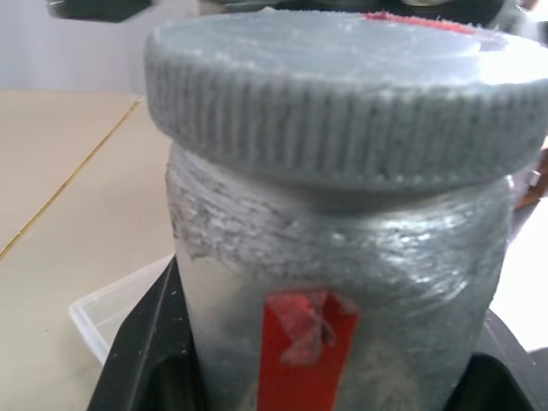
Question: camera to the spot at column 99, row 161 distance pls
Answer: 0.455 m

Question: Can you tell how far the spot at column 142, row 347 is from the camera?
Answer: 0.060 m

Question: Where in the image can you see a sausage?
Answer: I can't tell, because I don't see any sausage.

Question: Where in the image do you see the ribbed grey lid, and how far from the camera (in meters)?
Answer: column 359, row 95, 0.048 m

